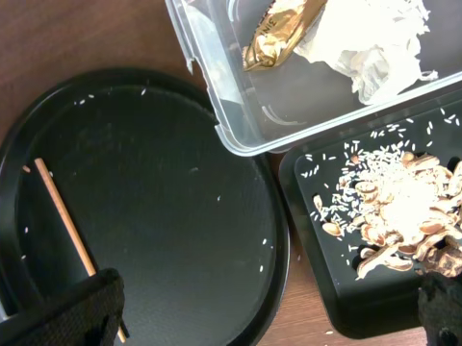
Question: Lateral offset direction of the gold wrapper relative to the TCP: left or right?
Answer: Right.

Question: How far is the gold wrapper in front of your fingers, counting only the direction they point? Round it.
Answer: 24 cm.

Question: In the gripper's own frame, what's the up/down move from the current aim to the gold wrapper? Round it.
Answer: Up: 8 cm.

